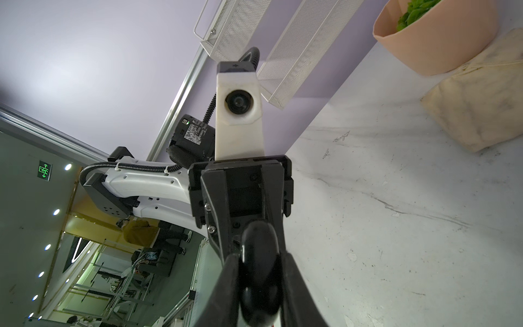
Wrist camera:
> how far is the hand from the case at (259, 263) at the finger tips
~1.3cm
